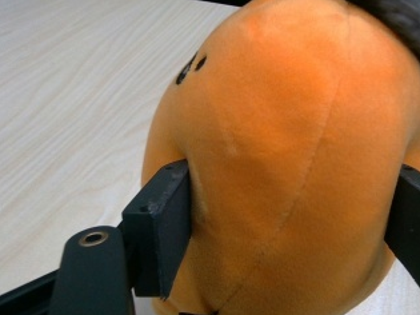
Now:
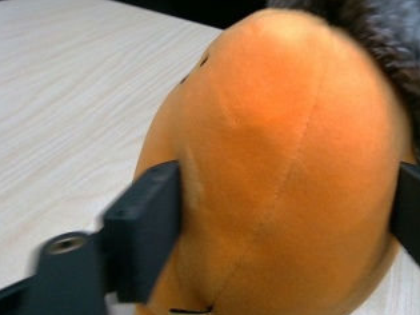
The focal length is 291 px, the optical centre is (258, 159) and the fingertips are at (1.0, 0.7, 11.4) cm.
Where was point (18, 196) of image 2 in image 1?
[34, 195]
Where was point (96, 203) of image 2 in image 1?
[107, 193]
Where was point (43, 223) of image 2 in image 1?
[61, 217]
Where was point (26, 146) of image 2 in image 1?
[32, 146]
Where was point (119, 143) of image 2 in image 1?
[120, 133]
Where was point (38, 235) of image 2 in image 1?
[58, 229]
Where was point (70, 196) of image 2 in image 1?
[81, 190]
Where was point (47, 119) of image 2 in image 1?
[48, 117]
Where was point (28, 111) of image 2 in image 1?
[29, 111]
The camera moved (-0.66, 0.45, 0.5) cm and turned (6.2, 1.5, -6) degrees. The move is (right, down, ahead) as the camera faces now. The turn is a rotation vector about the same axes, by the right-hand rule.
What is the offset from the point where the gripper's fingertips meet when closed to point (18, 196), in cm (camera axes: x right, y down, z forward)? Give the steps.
In image 1: (34, 195)
Lens distortion: small
Without the rotation = (34, 195) rotated by (-6.2, -1.5, 6) degrees = (14, 203)
Disparity in y = 203 − 196 = 7 px, too small to triangulate
Estimated depth ≈ 17.7 cm
Right of the camera ≈ -14.9 cm
Down from the camera ≈ 2.3 cm
Offset = (right, down, depth) − fingertips = (-14.9, 2.3, 17.7) − (1.0, 0.7, 11.4) = (-15.9, 1.6, 6.3) cm
Between the fingers? no
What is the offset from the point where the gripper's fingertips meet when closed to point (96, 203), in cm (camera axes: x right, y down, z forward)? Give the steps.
In image 1: (107, 193)
Lens distortion: small
Without the rotation = (107, 193) rotated by (-6.2, -1.5, 6) degrees = (90, 209)
Disparity in x = 90 − 96 = -6 px, too small to triangulate
Estimated depth ≈ 18.1 cm
Right of the camera = (x − centre x) × depth ÷ focal length = (96 − 258) × 18.1 ÷ 291 = -10.1 cm
Down from the camera = (y − centre y) × depth ÷ focal length = (203 − 159) × 18.1 ÷ 291 = 2.7 cm
Offset = (right, down, depth) − fingertips = (-10.1, 2.7, 18.1) − (1.0, 0.7, 11.4) = (-11.1, 2.0, 6.7) cm
Between the fingers? no
